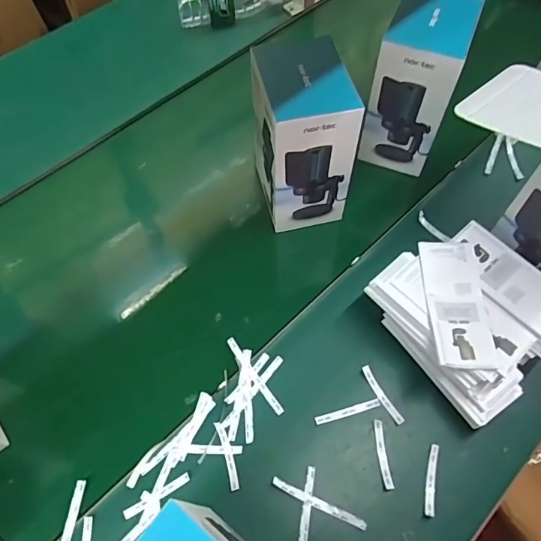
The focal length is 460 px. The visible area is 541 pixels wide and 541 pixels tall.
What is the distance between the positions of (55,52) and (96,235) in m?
0.795

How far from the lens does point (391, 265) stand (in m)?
0.632

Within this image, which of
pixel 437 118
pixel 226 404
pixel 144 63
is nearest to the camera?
pixel 226 404

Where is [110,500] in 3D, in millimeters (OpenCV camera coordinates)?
(-195, 281, 556)

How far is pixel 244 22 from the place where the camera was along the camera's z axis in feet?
3.349

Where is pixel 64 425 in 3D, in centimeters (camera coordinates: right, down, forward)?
(-33.4, 25.2, 74.4)

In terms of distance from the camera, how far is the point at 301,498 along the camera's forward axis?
0.557 meters

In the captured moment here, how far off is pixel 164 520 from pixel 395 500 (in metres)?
0.330

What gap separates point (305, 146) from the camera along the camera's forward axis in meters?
0.601

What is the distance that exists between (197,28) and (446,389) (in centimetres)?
89.6

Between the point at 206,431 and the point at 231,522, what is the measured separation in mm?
112

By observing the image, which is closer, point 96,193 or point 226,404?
point 226,404

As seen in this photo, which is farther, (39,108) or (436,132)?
(39,108)

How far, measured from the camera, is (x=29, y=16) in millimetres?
1037

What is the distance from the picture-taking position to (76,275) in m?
1.758

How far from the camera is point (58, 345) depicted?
758mm

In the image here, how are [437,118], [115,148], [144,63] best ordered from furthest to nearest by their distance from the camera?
1. [115,148]
2. [144,63]
3. [437,118]

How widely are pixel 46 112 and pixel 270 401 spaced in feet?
2.906

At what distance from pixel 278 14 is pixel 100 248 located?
1.105 meters

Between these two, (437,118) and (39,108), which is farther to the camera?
(39,108)

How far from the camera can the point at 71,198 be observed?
1.600m

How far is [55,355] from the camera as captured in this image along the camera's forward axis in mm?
754

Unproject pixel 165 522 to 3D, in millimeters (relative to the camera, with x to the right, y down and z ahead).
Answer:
(-79, 191, 343)
